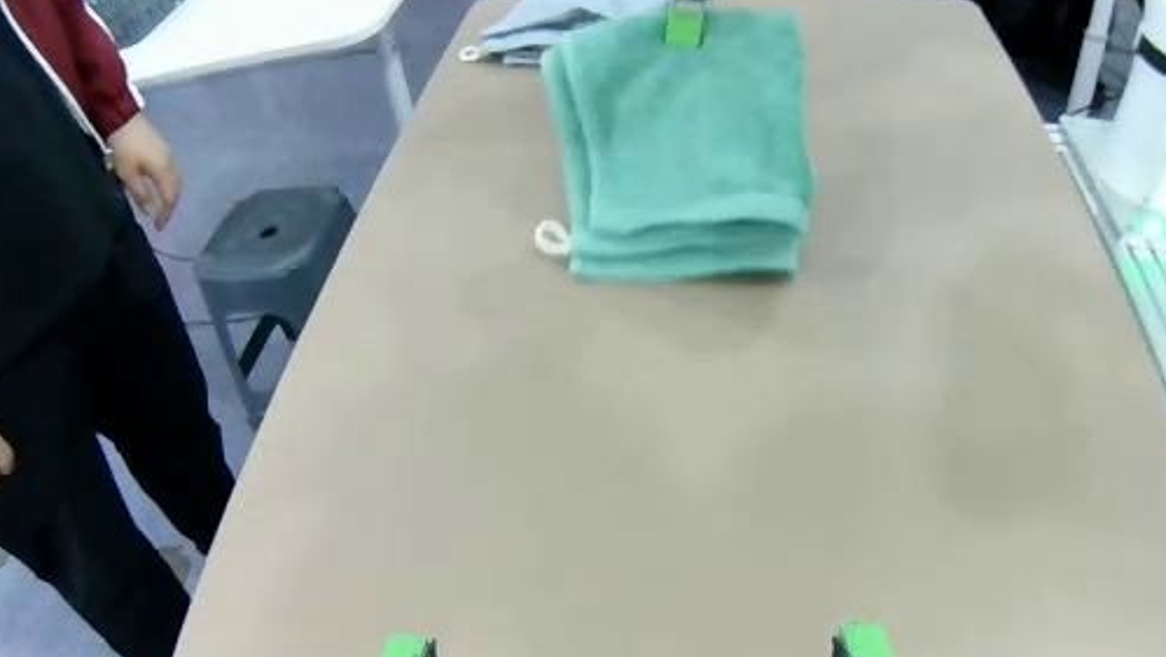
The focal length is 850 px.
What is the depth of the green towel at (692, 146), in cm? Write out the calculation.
True span ~ 16.3 cm
Endpoints: (564, 157), (804, 137)
Apparent span = sqrt((804 - 564)**2 + (157 - 137)**2) = 241 px
Depth = focal length * true span / apparent span = 850 * 16.3 / 241 = 57.5 cm
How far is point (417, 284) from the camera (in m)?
0.600
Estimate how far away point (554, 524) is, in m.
0.466
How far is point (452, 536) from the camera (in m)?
0.467
